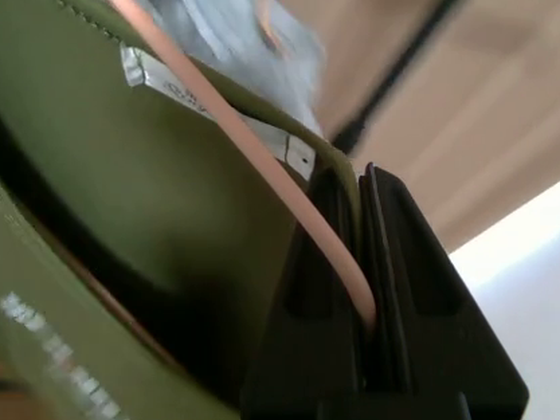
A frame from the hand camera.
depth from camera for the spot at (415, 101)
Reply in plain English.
The distance from the camera to the spot at (415, 101) is 81 cm.
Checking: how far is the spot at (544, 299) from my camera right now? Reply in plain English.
The z-distance from the camera to the spot at (544, 299) is 95 cm.
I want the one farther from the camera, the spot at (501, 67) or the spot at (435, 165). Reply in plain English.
Of the spot at (501, 67) and the spot at (435, 165), the one sitting further away is the spot at (435, 165).
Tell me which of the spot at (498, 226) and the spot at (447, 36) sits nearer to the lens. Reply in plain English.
Checking the spot at (498, 226) against the spot at (447, 36), the one with less depth is the spot at (447, 36).
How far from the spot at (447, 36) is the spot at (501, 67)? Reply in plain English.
The spot at (501, 67) and the spot at (447, 36) sit about 12 cm from each other.
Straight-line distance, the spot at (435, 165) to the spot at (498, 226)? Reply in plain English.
Straight-line distance, the spot at (435, 165) to the spot at (498, 226): 26 cm.
